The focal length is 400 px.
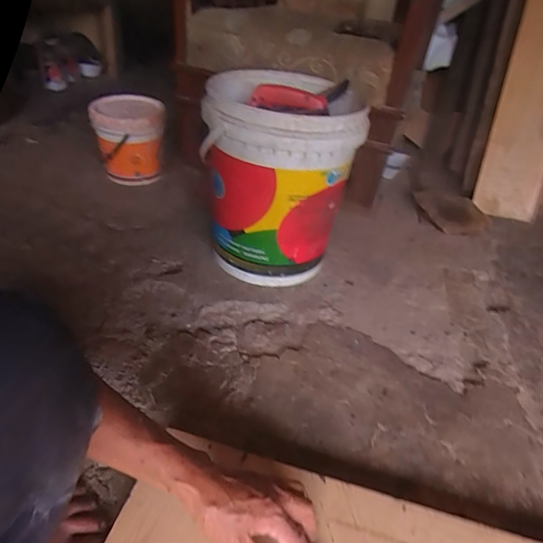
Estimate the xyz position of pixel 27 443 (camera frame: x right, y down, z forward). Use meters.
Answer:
(-0.108, 0.077, 0.177)

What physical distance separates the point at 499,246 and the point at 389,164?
1.570ft

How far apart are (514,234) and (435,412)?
2.311ft

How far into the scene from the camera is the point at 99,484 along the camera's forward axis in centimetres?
51.4

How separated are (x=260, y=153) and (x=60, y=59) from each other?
1.571 metres

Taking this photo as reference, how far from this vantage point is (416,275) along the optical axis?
3.088 ft

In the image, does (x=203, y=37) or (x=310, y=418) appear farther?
(x=203, y=37)

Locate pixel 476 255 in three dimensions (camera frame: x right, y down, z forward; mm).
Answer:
(536, -42, 1046)

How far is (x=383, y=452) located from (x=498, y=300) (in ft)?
1.757

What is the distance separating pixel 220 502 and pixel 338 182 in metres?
0.559

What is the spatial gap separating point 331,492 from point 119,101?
3.404ft

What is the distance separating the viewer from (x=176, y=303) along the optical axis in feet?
2.655

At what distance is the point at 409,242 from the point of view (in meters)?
1.066

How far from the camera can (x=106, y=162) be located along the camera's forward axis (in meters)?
1.102

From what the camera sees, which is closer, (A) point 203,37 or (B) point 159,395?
(B) point 159,395

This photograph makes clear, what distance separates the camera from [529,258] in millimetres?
1042

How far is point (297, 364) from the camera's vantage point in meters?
0.705

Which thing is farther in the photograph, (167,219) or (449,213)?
(449,213)

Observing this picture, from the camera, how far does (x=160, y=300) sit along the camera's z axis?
31.85 inches

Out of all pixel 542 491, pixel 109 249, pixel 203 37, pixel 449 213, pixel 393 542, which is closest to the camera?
pixel 393 542

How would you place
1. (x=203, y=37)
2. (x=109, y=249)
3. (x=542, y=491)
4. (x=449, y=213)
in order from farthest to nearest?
(x=449, y=213) > (x=203, y=37) > (x=109, y=249) > (x=542, y=491)

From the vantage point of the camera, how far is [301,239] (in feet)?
2.605

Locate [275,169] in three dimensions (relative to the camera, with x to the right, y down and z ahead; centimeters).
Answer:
(0.7, -17.5, 68.3)
